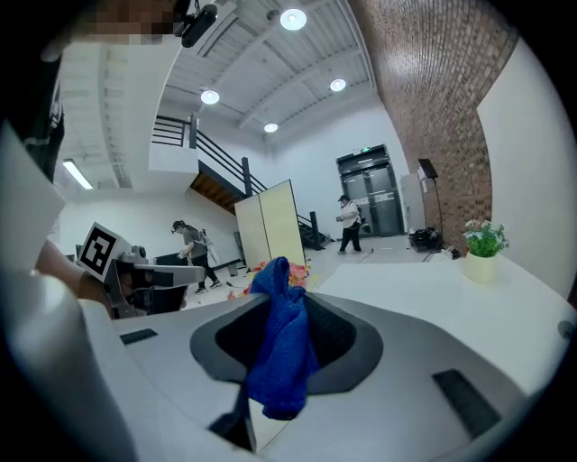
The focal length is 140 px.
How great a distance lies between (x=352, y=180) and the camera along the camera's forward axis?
15.491ft

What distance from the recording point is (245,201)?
315.2 cm

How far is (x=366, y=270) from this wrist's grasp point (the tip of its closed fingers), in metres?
0.601

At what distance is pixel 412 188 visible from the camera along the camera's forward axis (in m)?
2.936

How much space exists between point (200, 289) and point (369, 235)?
5.426 metres

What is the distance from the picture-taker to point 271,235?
2.851 m

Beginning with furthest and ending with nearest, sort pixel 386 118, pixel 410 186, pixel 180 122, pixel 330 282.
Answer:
pixel 386 118
pixel 410 186
pixel 180 122
pixel 330 282

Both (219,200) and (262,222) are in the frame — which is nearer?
(262,222)

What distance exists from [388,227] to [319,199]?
2824mm

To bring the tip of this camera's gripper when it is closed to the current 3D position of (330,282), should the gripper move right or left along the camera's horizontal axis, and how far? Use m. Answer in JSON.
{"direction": "right", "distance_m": 0.180}

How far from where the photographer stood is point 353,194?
187.62 inches

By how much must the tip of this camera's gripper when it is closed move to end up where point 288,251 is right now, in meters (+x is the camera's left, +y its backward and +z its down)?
(-0.014, -2.539, 0.409)

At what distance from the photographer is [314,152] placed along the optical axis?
5212mm

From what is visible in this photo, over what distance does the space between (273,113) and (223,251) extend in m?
6.020

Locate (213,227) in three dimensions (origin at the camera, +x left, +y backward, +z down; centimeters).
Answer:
(245.2, -409.3, 0.0)

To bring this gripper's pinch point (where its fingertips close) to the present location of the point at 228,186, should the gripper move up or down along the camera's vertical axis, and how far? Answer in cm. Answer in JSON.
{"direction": "up", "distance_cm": 120.6}

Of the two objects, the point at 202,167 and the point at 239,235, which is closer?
the point at 202,167

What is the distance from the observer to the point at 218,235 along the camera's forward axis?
4.191m

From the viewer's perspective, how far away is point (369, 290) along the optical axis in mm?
407

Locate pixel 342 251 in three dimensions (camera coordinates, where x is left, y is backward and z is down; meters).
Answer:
(-1.467, -3.547, 0.642)

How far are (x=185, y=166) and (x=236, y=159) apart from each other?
2.698 m

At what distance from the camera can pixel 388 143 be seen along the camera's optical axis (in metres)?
3.661

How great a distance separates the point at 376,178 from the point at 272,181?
4335mm

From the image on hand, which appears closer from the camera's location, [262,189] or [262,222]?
[262,222]

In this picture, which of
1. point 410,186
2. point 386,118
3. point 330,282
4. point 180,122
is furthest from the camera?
point 386,118

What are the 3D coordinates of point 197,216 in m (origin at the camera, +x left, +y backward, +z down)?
(2.800, -3.739, -0.363)

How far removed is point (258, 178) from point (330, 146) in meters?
3.223
